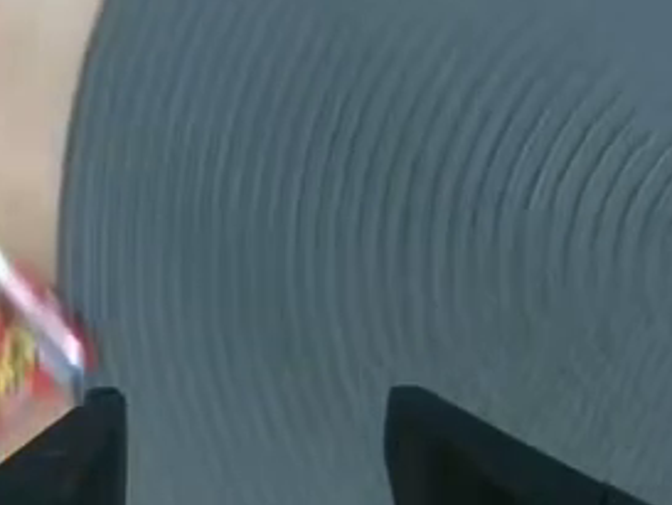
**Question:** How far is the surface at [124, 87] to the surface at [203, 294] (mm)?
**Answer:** 62

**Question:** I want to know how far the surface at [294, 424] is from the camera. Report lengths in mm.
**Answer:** 217

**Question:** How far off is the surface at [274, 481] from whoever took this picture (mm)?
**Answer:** 218

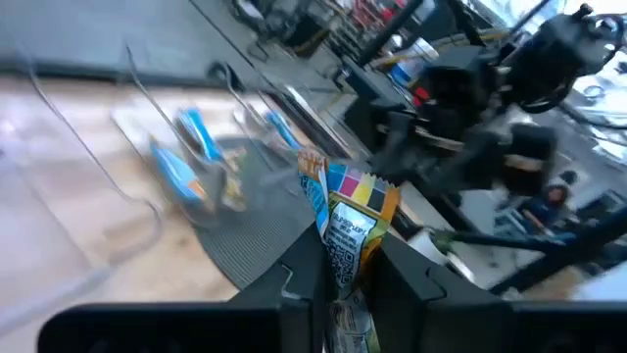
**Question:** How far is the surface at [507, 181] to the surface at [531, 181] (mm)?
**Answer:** 18

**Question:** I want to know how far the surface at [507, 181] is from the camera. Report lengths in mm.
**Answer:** 279

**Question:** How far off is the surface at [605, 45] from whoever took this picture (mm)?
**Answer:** 290

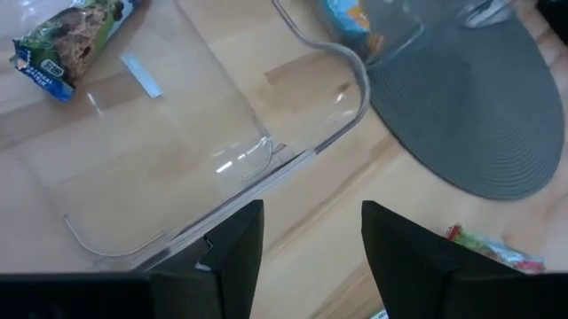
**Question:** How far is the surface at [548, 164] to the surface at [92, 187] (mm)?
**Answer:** 497

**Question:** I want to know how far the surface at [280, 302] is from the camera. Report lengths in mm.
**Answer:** 198

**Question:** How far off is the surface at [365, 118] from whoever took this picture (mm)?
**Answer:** 277

